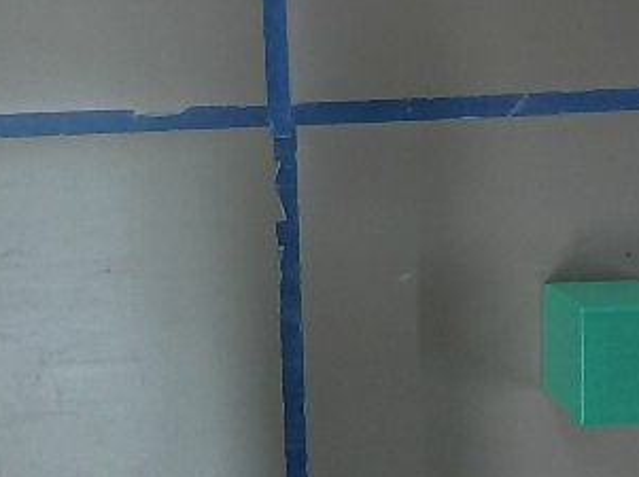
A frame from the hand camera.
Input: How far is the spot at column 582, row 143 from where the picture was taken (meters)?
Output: About 0.433 m
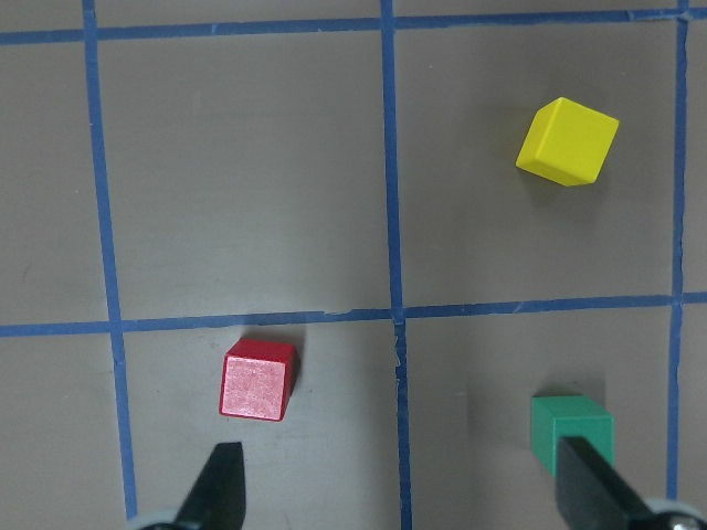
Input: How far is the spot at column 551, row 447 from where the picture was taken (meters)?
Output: About 0.401 m
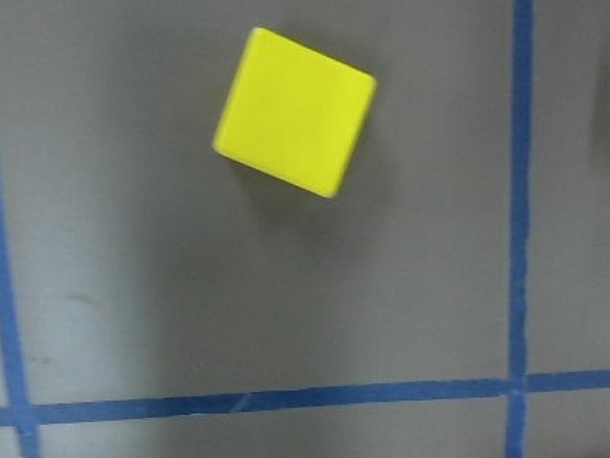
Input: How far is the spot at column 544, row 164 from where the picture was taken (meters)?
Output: About 0.317 m
